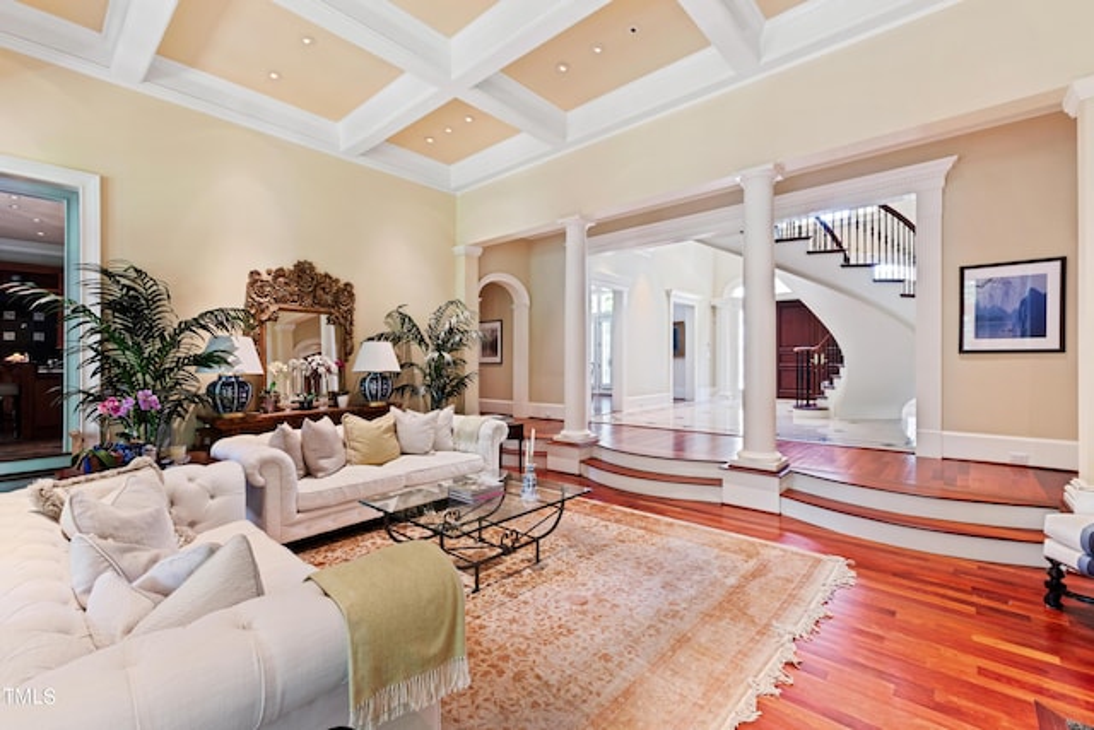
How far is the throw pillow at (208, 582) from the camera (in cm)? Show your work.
Edges: (129, 634), (262, 584)
Actual size ≈ 36.0 cm
Size in pixels = √((262 - 129)² + (634 - 584)²) = 142 px
Focal length ≈ 490 px
Distance from the camera = focal length × actual size / size in pixels = 490 × 36.0 / 142 = 124.2 cm
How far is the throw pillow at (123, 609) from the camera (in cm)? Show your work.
Edges: (97, 646), (151, 593)
Actual size ≈ 19.8 cm
Size in pixels = √((151 - 97)² + (646 - 593)²) = 76 px
Distance from the camera = focal length × actual size / size in pixels = 490 × 19.8 / 76 = 127.7 cm
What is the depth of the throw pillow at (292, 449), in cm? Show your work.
Edges: (271, 433), (306, 474)
Actual size ≈ 39.6 cm
Size in pixels = √((306 - 271)² + (474 - 433)²) = 54 px
Distance from the camera = focal length × actual size / size in pixels = 490 × 39.6 / 54 = 359.3 cm
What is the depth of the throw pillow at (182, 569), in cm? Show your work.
Edges: (132, 586), (220, 545)
Actual size ≈ 27.5 cm
Size in pixels = √((220 - 132)² + (586 - 545)²) = 97 px
Distance from the camera = focal length × actual size / size in pixels = 490 × 27.5 / 97 = 138.9 cm
